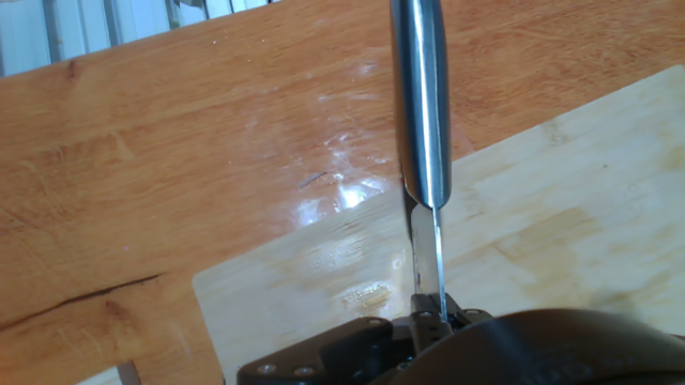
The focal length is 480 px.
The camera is 31 cm above the table.
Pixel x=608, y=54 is 0 cm above the table.
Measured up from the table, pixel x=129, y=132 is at 0 cm.
